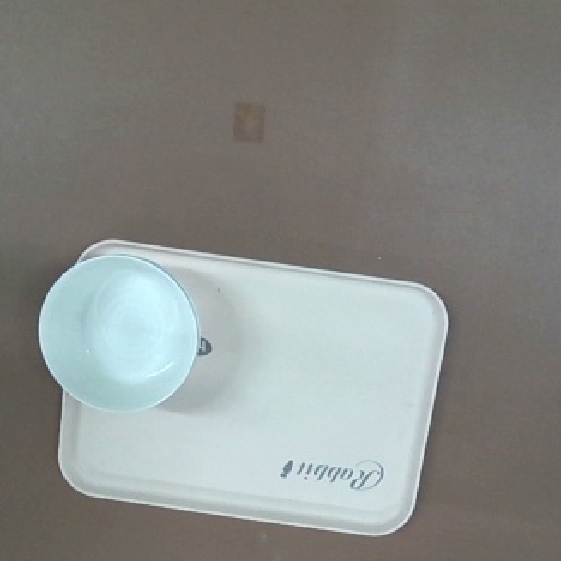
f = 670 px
Does dragging the white bowl at (117, 318) rightward take it away from the middle of the image?
no

Would turning the camera left swing it away from or toward the white bowl at (117, 318)?
toward

